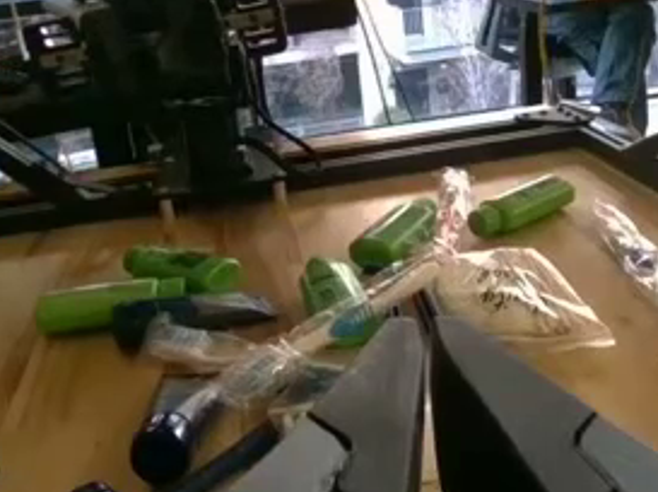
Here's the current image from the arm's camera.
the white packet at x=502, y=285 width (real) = 9.3 centimeters
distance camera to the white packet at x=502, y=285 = 47.3 centimeters
